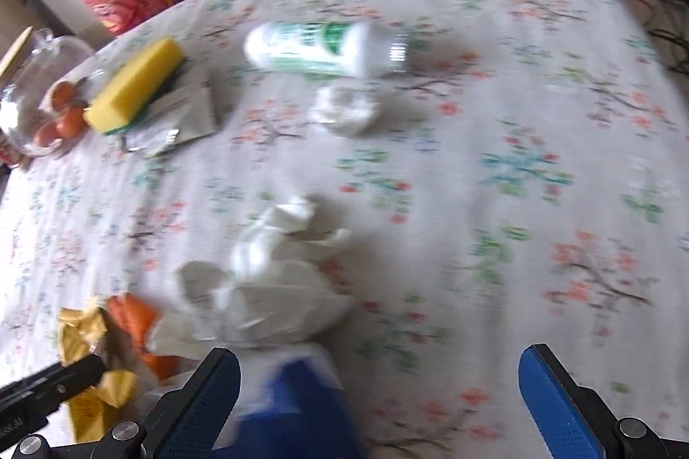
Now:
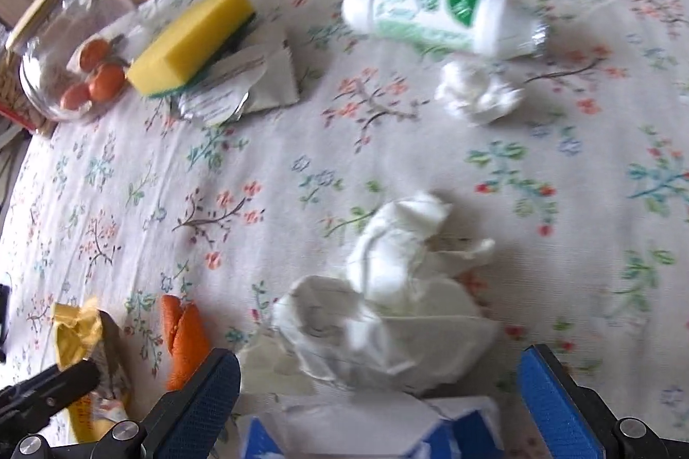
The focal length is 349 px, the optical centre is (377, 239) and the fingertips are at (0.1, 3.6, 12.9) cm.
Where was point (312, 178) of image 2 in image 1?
[221, 193]
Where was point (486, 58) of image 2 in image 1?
[362, 79]
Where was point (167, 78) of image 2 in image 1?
[115, 119]
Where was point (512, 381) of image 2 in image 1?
[369, 347]
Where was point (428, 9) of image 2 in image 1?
[307, 44]
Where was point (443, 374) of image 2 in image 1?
[287, 330]
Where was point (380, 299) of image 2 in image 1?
[249, 276]
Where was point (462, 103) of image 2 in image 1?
[330, 121]
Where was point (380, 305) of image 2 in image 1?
[247, 282]
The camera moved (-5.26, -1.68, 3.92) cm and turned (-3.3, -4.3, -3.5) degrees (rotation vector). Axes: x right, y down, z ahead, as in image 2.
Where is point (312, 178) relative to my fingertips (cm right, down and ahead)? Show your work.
Same point in image 1: (221, 193)
Lens distortion: too large to triangulate
Estimated depth ~ 18.9 cm
Right of the camera = (x - centre x) * depth / focal length = (312 - 377) * 18.9 / 349 = -3.5 cm
Down from the camera = (y - centre y) * depth / focal length = (178 - 239) * 18.9 / 349 = -3.3 cm
From the fingertips = (right, down, depth) - fingertips = (-3.5, -3.3, 18.9) - (0.1, 3.6, 12.9) = (-3.6, -6.9, 6.0) cm
If I closed now, would that point be between the fingertips? no
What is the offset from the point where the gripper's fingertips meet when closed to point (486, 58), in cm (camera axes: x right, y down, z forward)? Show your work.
Same point in image 1: (362, 79)
Lens distortion: too large to triangulate
Estimated depth ~ 17.1 cm
Right of the camera ~ 6.2 cm
Down from the camera ~ -10.2 cm
From the fingertips = (right, down, depth) - fingertips = (6.2, -10.2, 17.1) - (0.1, 3.6, 12.9) = (6.1, -13.8, 4.2) cm
If I closed now, would that point be between the fingertips? no
